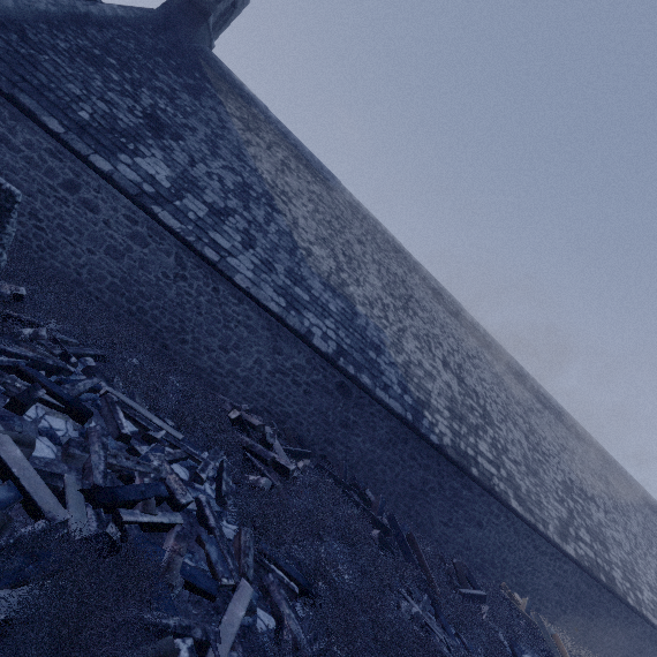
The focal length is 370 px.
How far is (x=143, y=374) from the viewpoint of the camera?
22.7 feet

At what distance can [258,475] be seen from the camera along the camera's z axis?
6589 millimetres

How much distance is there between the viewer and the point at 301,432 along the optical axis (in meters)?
10.6

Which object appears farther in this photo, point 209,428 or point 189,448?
point 209,428

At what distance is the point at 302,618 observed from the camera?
4731mm

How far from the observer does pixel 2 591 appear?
2.53 metres

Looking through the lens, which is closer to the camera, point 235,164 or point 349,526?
point 349,526

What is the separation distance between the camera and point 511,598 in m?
12.6

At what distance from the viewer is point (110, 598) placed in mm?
2902

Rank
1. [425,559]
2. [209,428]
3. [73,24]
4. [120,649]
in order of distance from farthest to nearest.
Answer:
[73,24]
[425,559]
[209,428]
[120,649]

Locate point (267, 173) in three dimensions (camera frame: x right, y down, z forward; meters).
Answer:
(-2.09, -5.37, 12.76)

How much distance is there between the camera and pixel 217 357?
31.9 feet

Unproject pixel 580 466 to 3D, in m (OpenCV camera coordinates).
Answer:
(12.84, 7.01, 18.70)

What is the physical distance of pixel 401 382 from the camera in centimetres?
1191

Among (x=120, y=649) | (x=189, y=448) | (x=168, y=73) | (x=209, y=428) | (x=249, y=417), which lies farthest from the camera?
(x=168, y=73)

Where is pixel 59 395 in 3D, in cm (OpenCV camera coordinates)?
(-351, 88, 485)

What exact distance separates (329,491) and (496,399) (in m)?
10.4

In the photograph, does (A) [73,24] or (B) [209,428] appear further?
(A) [73,24]

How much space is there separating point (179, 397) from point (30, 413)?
343cm

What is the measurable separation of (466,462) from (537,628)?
5.27 metres

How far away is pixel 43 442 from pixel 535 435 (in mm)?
18576

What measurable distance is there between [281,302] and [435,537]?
9225 mm

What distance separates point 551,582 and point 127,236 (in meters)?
18.2
